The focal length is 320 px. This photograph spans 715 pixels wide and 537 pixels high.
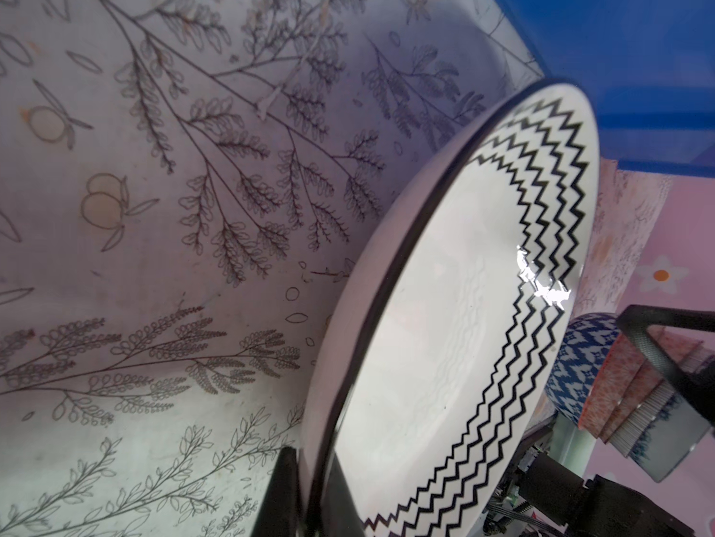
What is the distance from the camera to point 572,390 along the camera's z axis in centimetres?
33.5

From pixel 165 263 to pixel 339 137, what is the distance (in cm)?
7.5

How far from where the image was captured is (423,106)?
150mm

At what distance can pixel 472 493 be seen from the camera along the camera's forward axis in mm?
196

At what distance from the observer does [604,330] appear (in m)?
0.34

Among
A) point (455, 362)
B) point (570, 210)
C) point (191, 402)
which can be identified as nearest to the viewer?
point (191, 402)

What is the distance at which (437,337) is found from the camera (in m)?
0.19

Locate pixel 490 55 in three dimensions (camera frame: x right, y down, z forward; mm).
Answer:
(63, -97, 172)

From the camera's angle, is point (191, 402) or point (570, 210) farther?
point (570, 210)

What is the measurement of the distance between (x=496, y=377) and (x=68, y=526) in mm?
226

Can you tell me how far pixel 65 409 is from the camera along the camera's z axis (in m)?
0.08

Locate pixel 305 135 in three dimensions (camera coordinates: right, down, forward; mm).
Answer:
(-19, -43, 112)

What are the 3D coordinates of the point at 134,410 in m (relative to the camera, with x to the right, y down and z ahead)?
(-0.074, 0.044, 0.095)

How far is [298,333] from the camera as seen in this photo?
0.14 metres

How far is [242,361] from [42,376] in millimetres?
61

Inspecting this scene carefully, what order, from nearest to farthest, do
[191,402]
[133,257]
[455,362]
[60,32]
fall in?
[60,32], [133,257], [191,402], [455,362]

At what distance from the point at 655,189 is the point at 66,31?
669mm

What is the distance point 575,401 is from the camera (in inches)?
13.15

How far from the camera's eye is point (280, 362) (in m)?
0.13

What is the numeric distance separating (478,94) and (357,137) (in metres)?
0.08

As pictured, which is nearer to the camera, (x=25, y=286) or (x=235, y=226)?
(x=25, y=286)

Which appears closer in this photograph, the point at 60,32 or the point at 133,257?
the point at 60,32

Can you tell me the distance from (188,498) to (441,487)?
0.14 m
